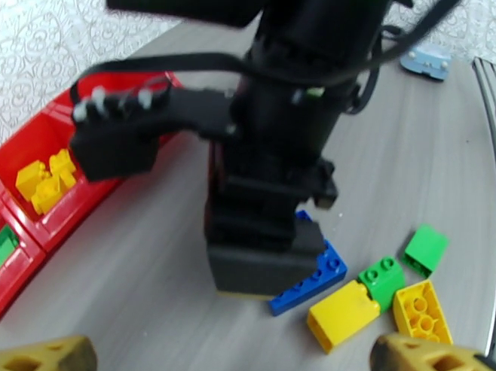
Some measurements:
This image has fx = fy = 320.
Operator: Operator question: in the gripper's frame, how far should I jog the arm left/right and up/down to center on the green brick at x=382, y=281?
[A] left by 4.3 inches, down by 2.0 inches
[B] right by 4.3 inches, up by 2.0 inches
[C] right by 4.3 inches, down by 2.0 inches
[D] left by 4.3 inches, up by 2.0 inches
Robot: C
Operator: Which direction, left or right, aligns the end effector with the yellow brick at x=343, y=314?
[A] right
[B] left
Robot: A
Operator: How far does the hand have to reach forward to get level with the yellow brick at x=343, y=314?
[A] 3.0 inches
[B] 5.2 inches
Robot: A
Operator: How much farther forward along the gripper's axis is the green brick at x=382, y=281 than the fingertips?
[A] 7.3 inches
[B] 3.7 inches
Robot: B
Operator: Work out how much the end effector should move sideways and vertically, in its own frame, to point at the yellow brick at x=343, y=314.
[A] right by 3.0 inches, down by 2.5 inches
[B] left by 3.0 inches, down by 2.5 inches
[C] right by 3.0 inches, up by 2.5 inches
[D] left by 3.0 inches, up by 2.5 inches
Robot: A
